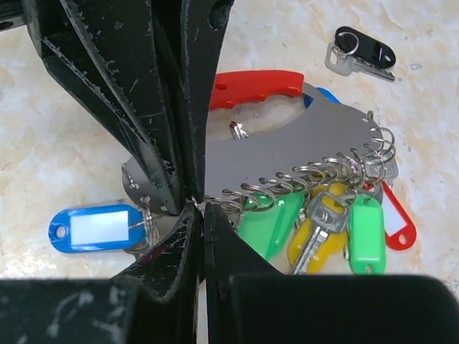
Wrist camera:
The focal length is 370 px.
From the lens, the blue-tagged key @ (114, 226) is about 186 millimeters away.
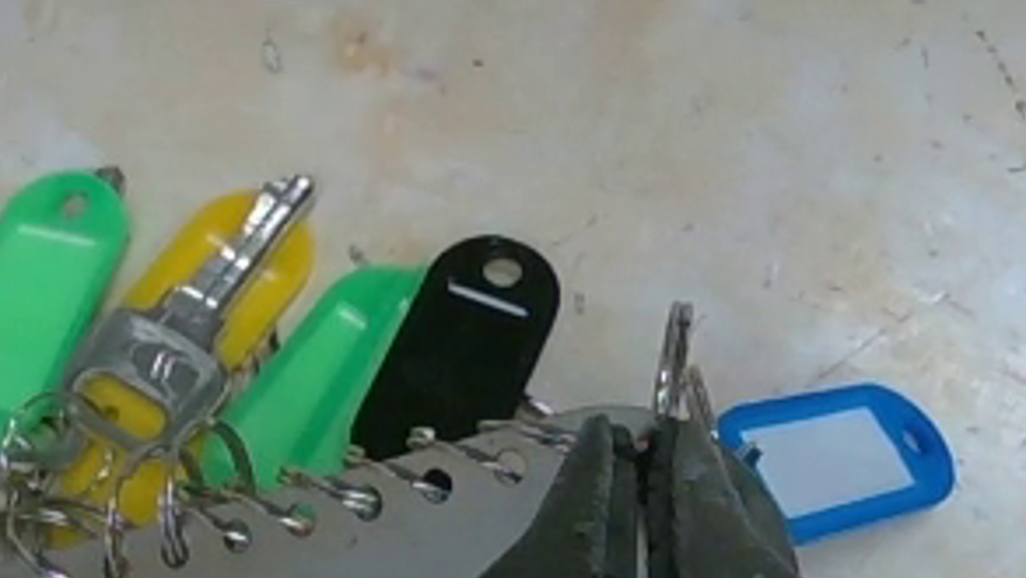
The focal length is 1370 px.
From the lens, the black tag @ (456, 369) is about 212 millimeters away.
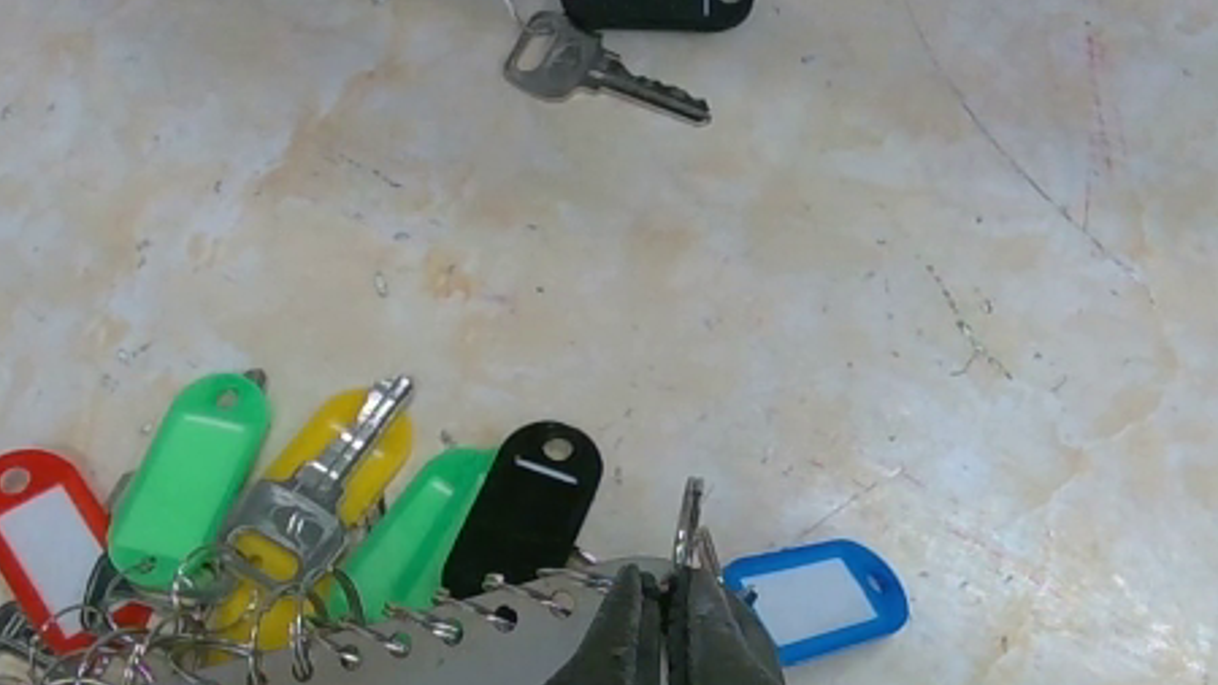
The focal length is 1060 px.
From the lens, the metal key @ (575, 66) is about 261 millimeters away.
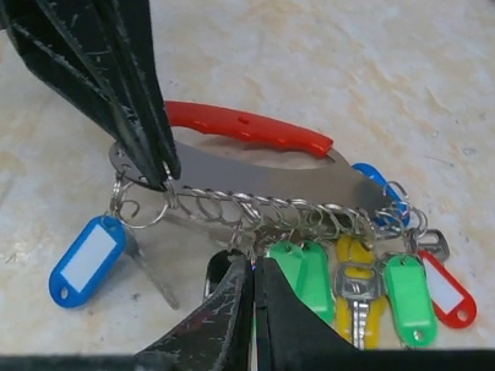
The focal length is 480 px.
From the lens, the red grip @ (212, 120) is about 275 millimeters away.
